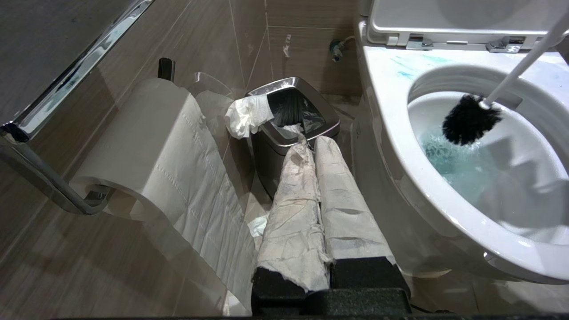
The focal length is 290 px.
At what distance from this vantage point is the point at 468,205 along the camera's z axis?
1.266 ft

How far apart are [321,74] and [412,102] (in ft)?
1.788

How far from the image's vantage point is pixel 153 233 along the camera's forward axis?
1.262ft

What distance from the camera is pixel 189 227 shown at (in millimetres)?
261

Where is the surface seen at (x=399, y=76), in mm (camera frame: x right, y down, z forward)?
(225, -168, 557)

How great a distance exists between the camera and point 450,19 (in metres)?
0.562

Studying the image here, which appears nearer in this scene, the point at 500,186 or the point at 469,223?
the point at 469,223

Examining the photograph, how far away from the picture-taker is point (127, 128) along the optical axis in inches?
8.32

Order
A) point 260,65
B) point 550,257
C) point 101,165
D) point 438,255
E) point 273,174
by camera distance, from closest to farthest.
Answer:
point 101,165, point 550,257, point 438,255, point 273,174, point 260,65

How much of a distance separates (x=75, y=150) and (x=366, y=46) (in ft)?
1.871

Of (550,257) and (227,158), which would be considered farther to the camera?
(227,158)

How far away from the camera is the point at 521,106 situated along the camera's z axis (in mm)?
569

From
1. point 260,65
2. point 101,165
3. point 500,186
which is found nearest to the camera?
point 101,165

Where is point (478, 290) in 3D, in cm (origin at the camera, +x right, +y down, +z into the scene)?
(47.4, 31.0, 68.9)

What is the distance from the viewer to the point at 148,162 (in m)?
0.205

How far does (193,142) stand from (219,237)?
0.135m

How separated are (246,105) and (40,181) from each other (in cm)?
53.6

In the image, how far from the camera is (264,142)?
65.6 centimetres

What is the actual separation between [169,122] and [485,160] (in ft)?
2.110

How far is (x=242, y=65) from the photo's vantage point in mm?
721

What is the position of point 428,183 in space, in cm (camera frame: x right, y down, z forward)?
(20.8, 2.9, 40.9)

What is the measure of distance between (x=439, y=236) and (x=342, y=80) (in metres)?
0.804

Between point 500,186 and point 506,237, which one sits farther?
point 500,186
